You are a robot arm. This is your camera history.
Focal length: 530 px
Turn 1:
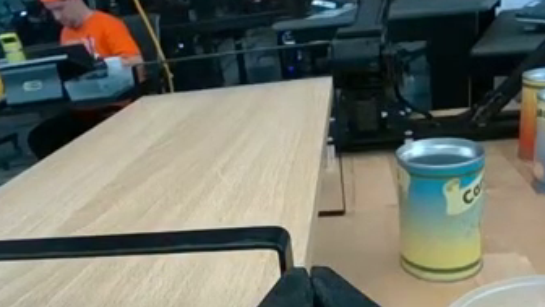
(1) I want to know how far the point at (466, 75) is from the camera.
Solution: about 111.9cm
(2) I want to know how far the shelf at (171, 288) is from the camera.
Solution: about 17.4cm
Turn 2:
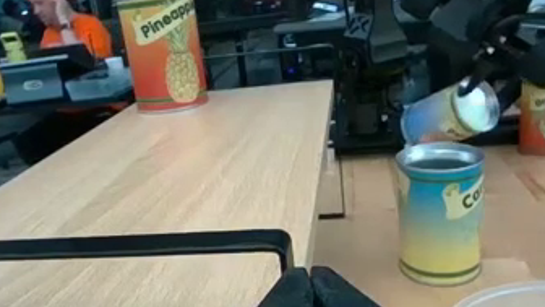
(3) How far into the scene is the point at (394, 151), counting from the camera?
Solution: about 74.6cm
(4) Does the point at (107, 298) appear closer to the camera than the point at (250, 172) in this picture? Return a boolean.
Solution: true
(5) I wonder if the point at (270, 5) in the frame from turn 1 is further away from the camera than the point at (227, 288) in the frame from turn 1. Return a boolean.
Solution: true
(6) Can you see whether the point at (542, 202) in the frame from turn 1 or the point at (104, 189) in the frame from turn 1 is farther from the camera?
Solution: the point at (542, 202) in the frame from turn 1
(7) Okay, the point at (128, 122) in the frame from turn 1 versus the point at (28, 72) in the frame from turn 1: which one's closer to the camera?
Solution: the point at (128, 122) in the frame from turn 1
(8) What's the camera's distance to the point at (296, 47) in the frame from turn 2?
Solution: about 118.3cm
